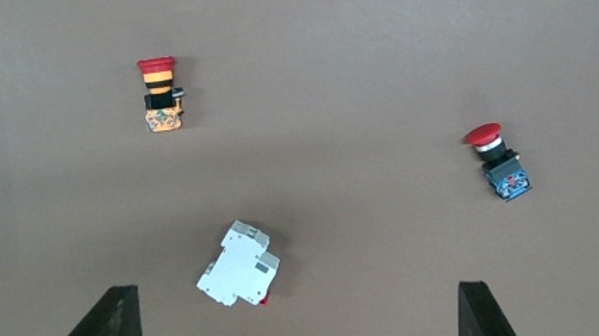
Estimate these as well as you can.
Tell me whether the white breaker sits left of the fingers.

yep

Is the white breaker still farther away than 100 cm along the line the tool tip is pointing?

nope

